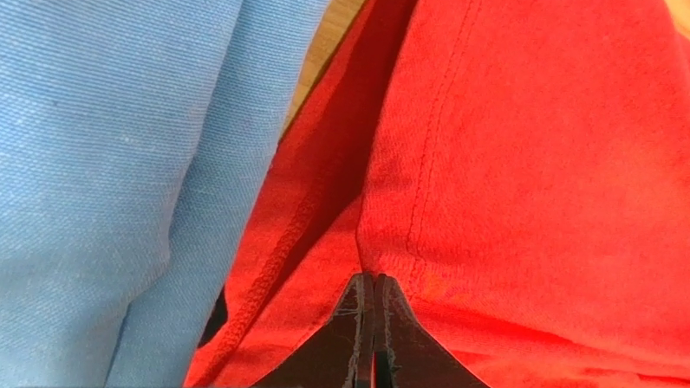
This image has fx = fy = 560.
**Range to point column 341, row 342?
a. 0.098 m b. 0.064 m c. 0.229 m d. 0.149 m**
a.

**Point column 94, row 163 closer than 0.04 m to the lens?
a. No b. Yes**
a.

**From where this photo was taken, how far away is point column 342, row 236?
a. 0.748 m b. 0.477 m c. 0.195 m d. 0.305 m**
c.

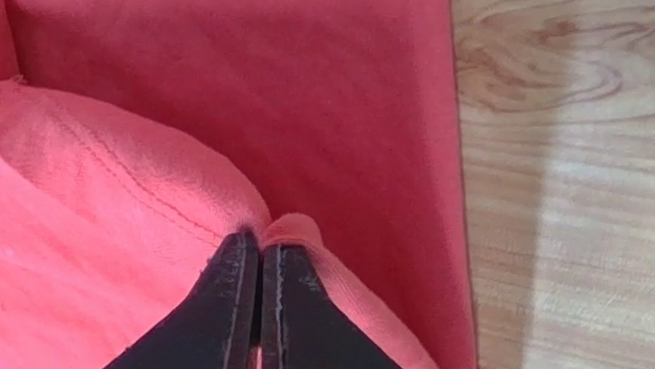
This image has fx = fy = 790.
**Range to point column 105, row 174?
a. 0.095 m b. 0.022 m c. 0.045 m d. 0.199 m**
d.

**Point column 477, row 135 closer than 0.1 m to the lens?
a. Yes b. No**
b.

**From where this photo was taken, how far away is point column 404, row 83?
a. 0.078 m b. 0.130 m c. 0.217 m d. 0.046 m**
c.

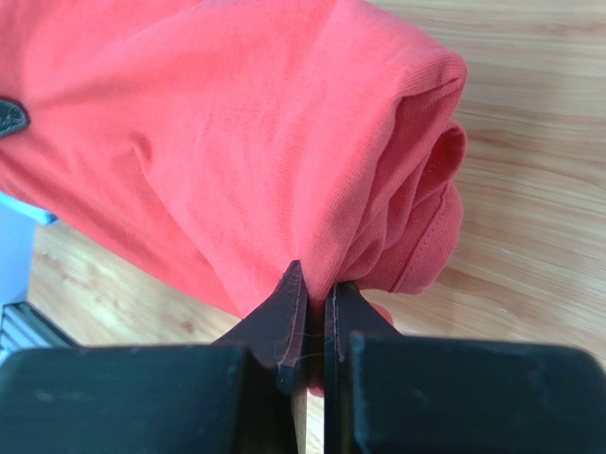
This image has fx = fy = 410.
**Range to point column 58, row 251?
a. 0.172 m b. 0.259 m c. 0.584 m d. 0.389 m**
c.

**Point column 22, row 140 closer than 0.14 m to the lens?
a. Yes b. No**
b.

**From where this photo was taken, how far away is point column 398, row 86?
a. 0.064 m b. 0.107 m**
b.

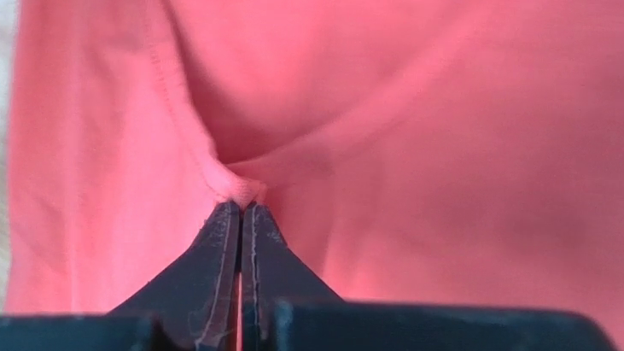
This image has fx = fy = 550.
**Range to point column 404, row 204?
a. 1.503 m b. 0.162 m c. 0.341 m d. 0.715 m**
b.

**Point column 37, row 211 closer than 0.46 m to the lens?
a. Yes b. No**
a.

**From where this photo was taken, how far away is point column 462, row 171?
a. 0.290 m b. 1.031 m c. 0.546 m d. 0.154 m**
d.

